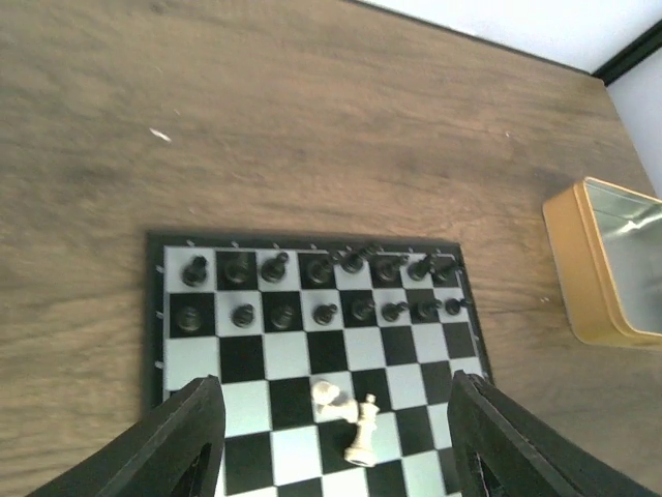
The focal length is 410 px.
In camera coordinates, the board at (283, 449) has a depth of 26.3 cm.
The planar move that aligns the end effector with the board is 3.4 cm to the left and 15.6 cm down.
